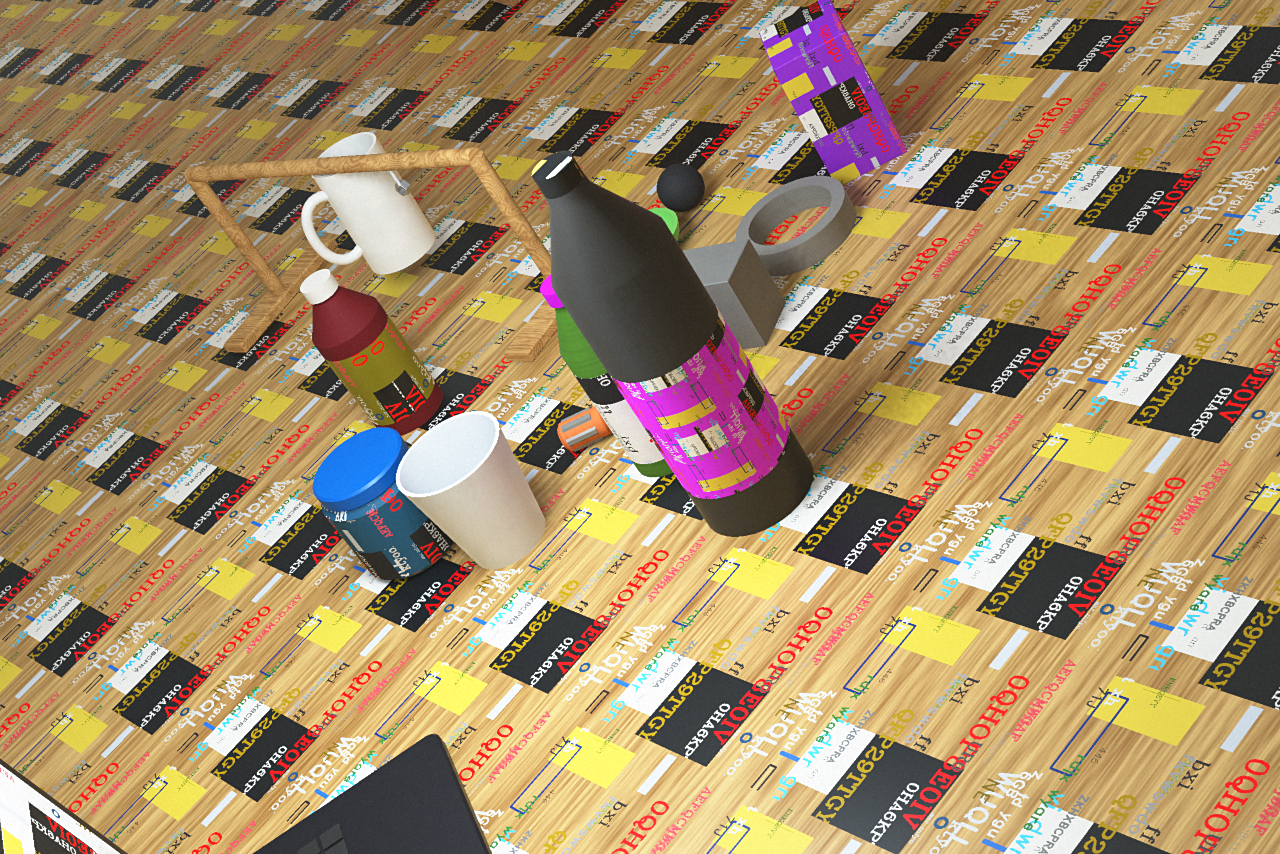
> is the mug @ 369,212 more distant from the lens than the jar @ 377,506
yes
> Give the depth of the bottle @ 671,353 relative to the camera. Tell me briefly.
The bottle @ 671,353 sits about 1.46 m away.
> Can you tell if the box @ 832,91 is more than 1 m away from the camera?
yes
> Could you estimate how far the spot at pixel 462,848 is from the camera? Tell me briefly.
1.44 m, roughly.
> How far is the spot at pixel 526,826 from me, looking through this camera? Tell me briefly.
It's 1.45 m away.
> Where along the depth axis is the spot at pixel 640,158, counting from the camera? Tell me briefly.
About 2.06 m from the camera.
